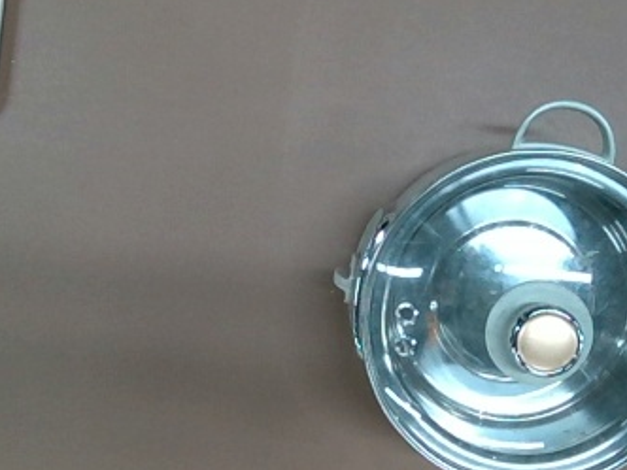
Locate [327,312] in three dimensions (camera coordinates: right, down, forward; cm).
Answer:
(1.3, 6.8, 63.6)

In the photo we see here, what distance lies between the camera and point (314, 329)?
638 mm

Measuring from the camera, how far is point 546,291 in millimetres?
454

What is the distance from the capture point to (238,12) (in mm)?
630

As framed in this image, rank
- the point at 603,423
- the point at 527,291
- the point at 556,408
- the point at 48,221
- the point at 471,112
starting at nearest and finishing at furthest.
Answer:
the point at 527,291
the point at 603,423
the point at 556,408
the point at 471,112
the point at 48,221

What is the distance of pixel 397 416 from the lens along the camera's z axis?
0.502 metres

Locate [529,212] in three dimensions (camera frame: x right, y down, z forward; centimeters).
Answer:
(17.3, -1.8, 57.2)

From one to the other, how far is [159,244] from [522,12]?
36.6cm

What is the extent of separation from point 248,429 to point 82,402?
0.491ft

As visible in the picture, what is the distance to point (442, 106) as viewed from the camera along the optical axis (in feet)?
2.013

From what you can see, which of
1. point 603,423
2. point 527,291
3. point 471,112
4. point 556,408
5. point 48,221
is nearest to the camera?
point 527,291

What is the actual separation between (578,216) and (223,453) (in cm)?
36.9

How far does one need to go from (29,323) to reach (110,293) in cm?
7.8

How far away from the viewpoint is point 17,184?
26.04 inches

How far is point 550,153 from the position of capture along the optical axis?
1.587ft

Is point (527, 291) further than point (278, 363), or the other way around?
point (278, 363)

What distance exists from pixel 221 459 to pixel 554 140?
15.83 inches

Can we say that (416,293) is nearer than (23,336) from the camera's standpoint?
Yes

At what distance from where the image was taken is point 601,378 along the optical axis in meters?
0.548

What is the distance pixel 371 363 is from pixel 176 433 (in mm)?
239

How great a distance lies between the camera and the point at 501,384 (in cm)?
56.6

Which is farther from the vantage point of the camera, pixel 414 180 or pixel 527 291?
pixel 414 180

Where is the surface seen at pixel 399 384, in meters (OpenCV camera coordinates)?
(0.061, 0.105, 0.507)
